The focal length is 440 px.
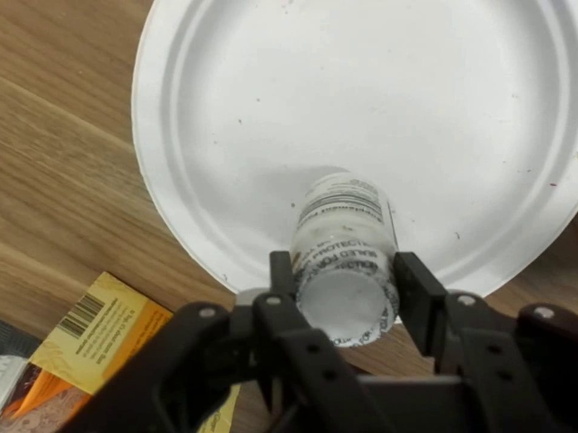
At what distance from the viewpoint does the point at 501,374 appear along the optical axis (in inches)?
3.59

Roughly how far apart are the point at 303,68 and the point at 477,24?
78 mm

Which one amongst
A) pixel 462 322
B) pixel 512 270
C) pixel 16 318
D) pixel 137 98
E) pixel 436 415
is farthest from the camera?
pixel 16 318

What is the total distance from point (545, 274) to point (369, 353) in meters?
0.111

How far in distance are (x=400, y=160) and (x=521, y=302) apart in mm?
113

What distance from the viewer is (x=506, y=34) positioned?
7.70 inches

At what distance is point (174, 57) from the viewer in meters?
0.205

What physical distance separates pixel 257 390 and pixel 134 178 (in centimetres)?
16.8

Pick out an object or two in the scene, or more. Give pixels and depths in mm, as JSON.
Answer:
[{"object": "white plate", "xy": [388, 91], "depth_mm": 217}, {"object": "table", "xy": [27, 162], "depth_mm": 251}]

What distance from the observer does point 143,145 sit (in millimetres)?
218

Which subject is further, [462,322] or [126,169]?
[126,169]

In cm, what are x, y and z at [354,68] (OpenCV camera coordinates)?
(3.1, -7.1, 21.4)

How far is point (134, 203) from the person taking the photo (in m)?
0.256

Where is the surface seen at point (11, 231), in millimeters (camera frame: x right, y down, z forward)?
(-177, 9, 272)

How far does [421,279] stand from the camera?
0.145 metres

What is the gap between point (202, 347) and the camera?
0.340 feet

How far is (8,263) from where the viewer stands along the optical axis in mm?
282

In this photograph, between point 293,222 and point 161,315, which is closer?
point 293,222
